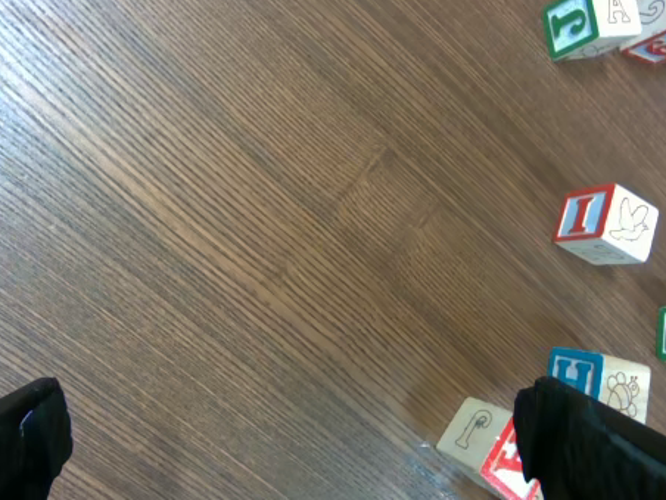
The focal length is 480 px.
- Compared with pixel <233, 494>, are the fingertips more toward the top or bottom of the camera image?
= top
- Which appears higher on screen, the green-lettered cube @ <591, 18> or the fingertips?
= the green-lettered cube @ <591, 18>
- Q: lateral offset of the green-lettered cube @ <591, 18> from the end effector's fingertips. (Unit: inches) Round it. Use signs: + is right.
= 6
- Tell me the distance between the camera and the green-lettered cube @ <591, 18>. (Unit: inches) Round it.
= 9
